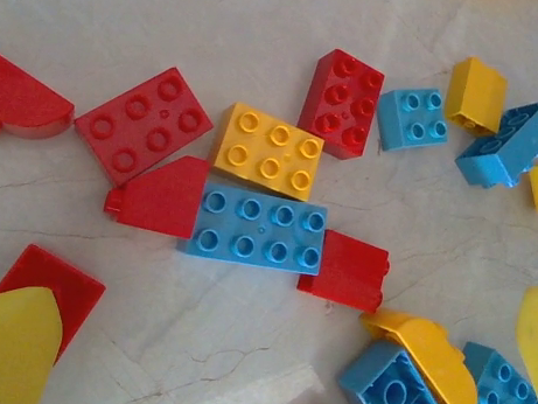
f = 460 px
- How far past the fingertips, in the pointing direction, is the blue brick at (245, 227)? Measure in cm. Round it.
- 10 cm
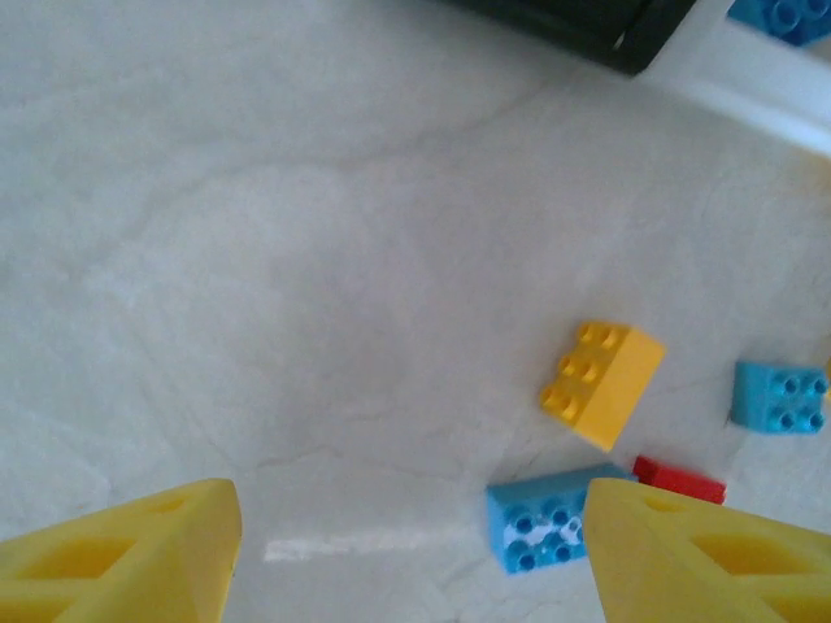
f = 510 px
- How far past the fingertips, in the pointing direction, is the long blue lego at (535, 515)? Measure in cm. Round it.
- 8 cm
